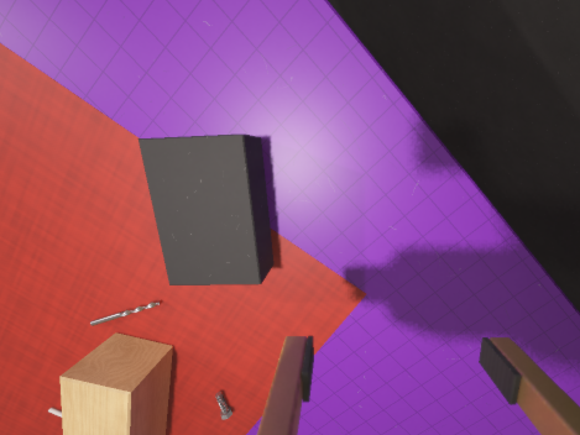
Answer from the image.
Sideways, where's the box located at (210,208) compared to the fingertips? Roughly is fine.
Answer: Approximately 10 cm to the left.
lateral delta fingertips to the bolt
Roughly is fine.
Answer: Probably 13 cm to the left.
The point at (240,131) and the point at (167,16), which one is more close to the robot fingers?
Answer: The point at (240,131) — that one's closer.
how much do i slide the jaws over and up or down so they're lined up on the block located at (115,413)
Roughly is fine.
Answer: Go 18 cm to the left and 10 cm down.
